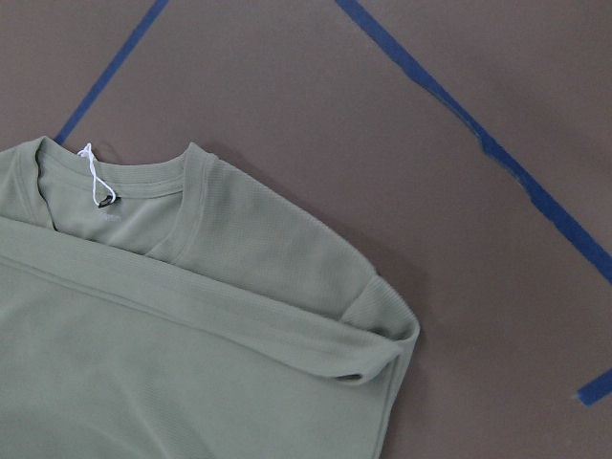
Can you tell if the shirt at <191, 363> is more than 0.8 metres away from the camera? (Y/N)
N.
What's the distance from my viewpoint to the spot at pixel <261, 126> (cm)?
32.0
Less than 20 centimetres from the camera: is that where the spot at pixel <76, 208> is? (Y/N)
N.
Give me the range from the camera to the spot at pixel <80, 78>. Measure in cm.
37.3
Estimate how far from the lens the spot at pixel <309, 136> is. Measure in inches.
12.1
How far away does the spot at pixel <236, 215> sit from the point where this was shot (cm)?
32.7
